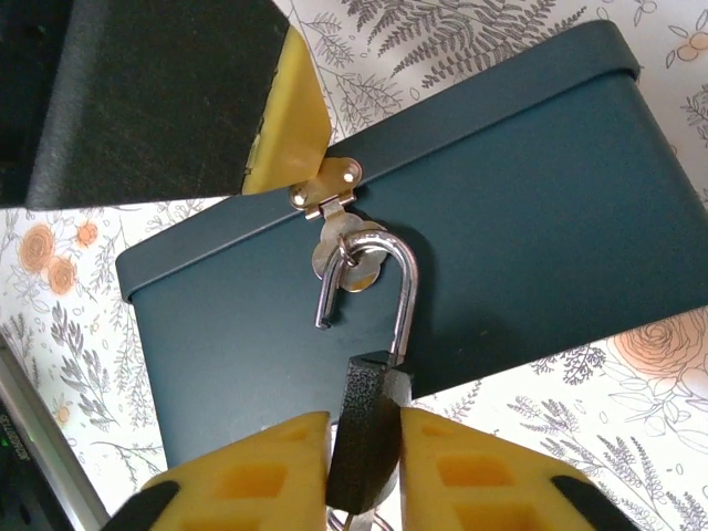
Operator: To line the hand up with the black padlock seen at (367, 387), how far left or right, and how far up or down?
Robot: right by 0.001 m, then up by 0.018 m
